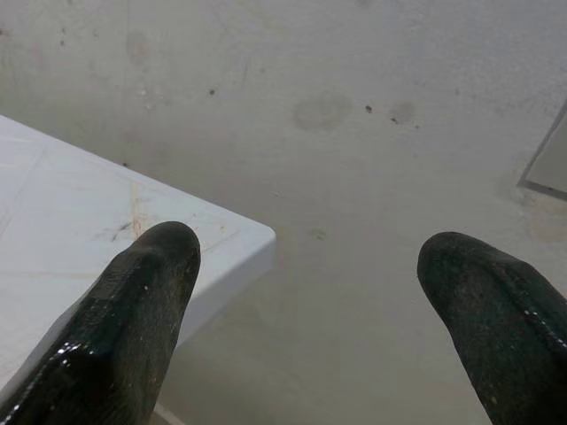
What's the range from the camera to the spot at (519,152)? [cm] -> about 36.8 centimeters
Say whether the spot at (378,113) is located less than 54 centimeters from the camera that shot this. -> yes
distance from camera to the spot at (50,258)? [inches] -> about 11.9 inches
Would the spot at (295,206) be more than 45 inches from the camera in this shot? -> no
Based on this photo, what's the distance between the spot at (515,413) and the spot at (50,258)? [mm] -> about 340 millimeters
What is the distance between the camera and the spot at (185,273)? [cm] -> about 9.1 centimeters
